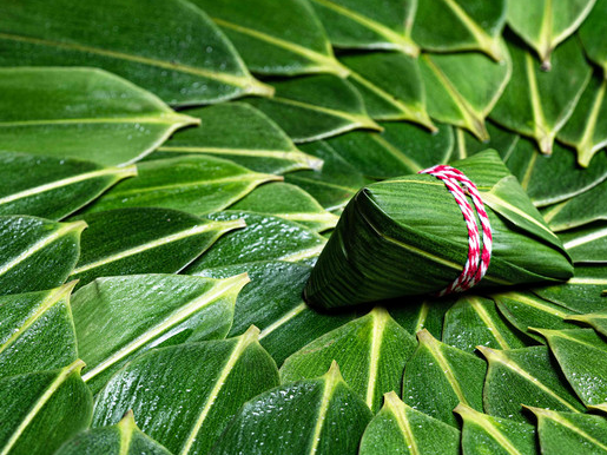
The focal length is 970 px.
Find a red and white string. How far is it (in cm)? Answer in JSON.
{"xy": [474, 239], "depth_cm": 36.2}
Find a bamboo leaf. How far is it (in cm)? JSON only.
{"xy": [189, 393], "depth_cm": 32.8}
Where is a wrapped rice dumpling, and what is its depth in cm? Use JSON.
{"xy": [434, 239], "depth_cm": 35.2}
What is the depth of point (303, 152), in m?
0.435
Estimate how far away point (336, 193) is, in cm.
42.0
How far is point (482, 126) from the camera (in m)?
0.454
